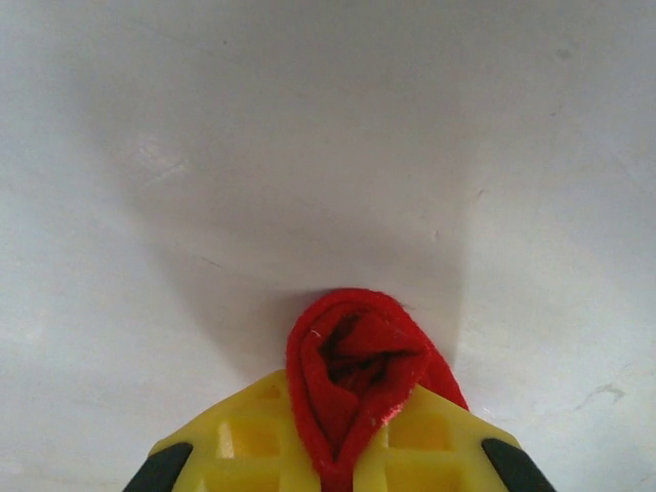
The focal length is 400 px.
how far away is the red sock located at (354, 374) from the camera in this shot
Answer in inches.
Looks like 3.3 in.
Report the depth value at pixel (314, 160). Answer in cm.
Maybe 6.8 cm.
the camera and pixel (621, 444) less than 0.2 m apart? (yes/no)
Yes.
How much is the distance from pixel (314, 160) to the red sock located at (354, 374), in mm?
44 mm or so.
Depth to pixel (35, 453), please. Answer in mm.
Depth: 123 mm.
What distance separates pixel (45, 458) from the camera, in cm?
It's 12.5 cm away.
